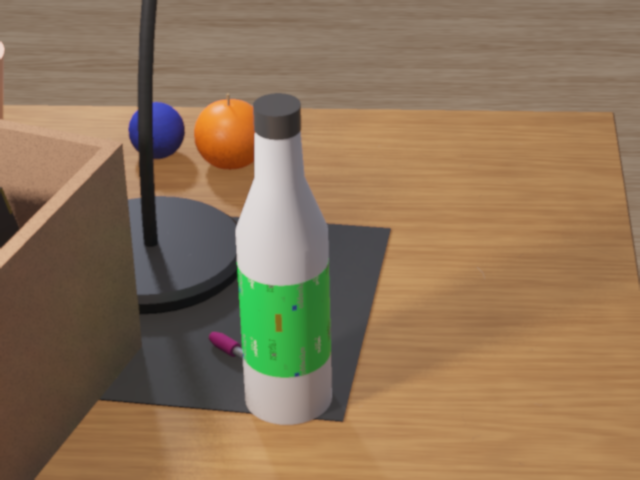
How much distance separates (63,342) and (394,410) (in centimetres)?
23.1

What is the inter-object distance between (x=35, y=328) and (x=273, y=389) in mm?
169

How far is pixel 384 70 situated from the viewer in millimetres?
3137

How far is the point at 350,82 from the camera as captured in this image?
3.102 m

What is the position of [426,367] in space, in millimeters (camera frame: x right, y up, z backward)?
(76, -90, -1254)

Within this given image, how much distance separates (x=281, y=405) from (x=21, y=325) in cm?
19.3

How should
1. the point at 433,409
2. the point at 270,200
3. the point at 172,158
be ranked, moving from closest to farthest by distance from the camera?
the point at 270,200 → the point at 433,409 → the point at 172,158

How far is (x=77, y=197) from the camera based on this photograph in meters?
1.140

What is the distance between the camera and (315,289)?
3.774 ft

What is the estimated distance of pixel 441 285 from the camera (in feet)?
4.392

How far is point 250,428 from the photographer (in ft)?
3.941

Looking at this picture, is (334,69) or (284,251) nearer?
(284,251)

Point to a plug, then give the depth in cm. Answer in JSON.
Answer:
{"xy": [226, 344], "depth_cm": 126.3}

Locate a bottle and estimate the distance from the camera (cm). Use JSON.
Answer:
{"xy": [283, 275], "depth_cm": 113.4}

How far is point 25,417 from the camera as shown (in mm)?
1131

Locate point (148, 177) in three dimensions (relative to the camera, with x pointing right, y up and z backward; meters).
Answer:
(-0.128, 0.047, -1.323)

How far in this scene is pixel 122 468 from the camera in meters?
1.169

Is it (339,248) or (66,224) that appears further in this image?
(339,248)

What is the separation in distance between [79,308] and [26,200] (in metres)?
0.105
